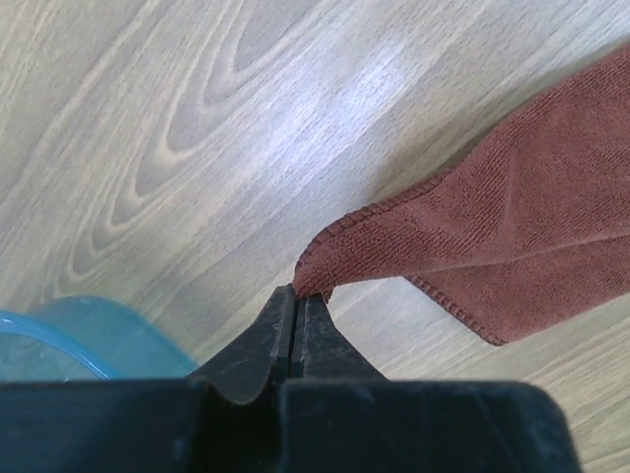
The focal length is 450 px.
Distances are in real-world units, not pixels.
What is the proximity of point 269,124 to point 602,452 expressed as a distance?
26.2 centimetres

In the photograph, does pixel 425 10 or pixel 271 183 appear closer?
pixel 425 10

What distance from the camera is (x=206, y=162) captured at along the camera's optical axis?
0.243m

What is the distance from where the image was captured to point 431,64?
20.2cm

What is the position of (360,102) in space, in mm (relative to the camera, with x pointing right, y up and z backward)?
(21, 63, -215)

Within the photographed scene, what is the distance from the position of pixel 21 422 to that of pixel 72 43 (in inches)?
10.02

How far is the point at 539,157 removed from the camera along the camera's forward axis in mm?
195

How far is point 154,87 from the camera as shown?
0.767ft

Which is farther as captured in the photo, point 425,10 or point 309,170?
point 309,170

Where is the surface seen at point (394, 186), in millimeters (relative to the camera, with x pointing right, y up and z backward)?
(40, 25, -226)

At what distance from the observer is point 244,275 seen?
263 mm

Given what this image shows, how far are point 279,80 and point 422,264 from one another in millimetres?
110

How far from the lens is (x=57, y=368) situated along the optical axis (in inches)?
12.79

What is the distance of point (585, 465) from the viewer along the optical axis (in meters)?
0.260

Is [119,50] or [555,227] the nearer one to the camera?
[555,227]

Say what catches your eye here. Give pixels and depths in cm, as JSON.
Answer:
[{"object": "cloth", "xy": [546, 217], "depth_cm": 19.8}]

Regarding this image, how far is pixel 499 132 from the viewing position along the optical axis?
0.638 ft

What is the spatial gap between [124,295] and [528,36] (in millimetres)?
264
